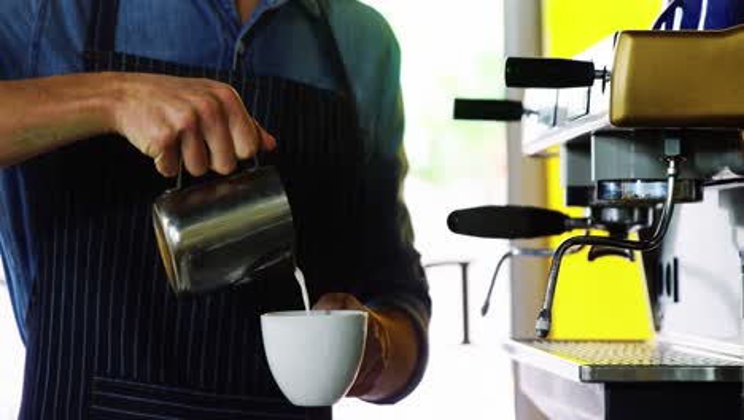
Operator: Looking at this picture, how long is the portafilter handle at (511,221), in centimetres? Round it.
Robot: about 13cm
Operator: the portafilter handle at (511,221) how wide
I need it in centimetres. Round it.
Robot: about 3cm
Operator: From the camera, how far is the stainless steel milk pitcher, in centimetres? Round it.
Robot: about 135cm
